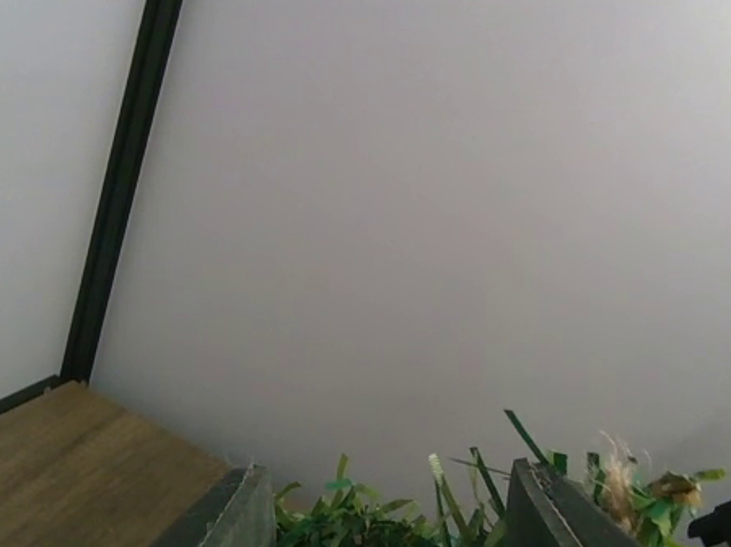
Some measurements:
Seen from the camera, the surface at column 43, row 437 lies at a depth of 74.6cm.
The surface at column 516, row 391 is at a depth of 73.3cm.
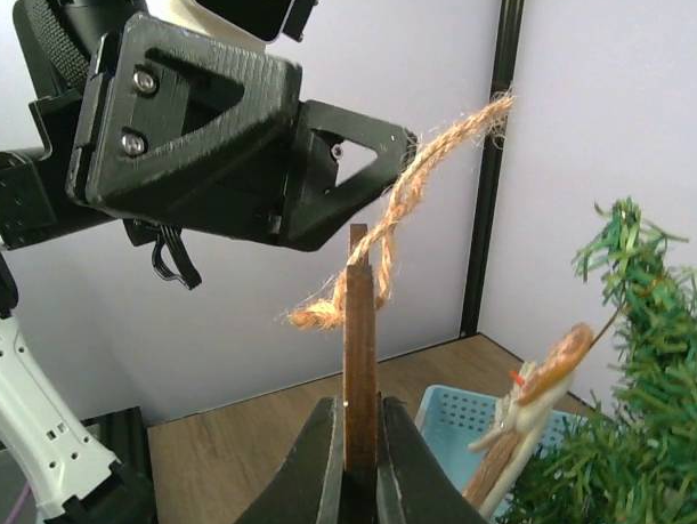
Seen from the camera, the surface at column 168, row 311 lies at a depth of 73.5cm.
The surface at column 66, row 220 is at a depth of 26.3cm.
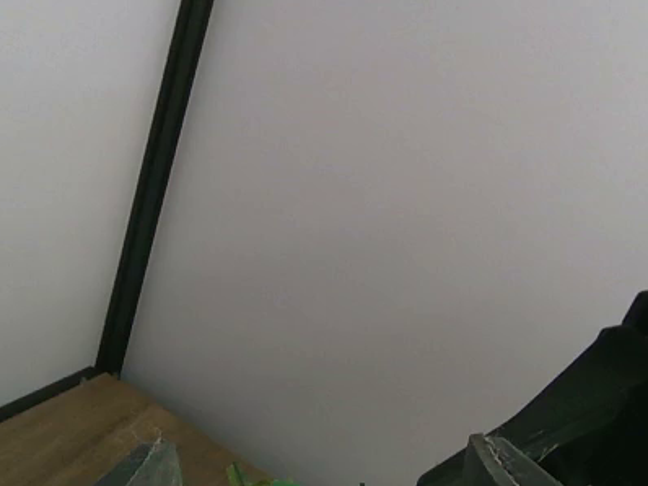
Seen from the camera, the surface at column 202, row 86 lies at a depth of 84.0cm.
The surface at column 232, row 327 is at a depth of 87.8cm.
